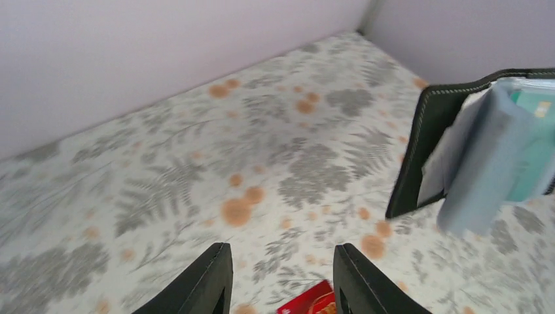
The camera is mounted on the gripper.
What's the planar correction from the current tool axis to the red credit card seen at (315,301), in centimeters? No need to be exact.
4 to the right and 27 down
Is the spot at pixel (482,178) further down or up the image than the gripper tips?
up
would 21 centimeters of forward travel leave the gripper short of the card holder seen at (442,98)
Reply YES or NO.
NO
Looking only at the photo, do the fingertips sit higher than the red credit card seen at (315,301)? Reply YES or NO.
YES
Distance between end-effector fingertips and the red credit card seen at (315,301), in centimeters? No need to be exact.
33
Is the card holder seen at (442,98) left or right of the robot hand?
right
